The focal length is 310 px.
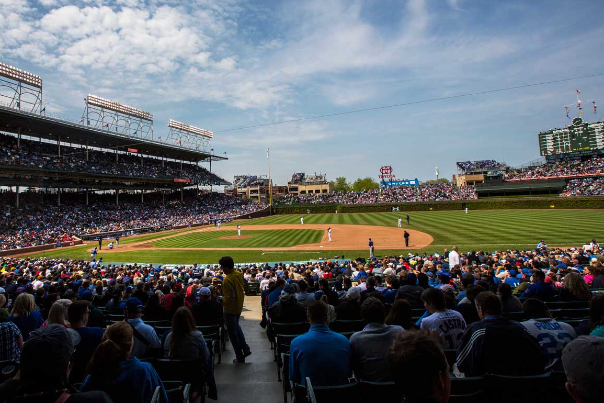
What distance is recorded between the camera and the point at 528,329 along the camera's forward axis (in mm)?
4087

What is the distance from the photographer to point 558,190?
6566 cm

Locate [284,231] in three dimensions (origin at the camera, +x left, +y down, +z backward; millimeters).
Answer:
(2204, 3892, -40486)

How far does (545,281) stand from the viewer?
26.2ft

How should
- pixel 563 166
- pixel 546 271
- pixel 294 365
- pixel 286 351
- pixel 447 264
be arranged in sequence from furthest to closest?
1. pixel 563 166
2. pixel 447 264
3. pixel 546 271
4. pixel 286 351
5. pixel 294 365

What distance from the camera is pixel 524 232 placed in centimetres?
2919

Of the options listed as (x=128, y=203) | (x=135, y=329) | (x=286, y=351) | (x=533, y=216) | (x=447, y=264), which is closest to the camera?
(x=135, y=329)

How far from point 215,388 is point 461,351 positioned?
352 centimetres

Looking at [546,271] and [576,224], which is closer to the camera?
[546,271]

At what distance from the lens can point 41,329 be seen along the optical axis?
2.81 m

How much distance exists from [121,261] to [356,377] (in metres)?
26.8

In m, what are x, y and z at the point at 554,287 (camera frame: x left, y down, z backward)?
(-6.23, 2.12, -7.71)

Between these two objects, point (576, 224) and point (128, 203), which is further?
point (128, 203)

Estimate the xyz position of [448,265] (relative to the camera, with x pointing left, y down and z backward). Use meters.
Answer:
(-6.91, 2.99, -14.71)

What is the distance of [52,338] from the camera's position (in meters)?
2.45

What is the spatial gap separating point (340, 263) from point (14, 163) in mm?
48178

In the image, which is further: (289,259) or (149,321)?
(289,259)

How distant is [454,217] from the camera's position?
46149 mm

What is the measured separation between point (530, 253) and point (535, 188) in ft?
217

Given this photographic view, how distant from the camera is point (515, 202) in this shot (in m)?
55.8

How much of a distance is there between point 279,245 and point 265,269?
47.6 feet

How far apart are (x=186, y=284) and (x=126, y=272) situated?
14.6 ft

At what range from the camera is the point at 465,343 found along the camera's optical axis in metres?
3.89
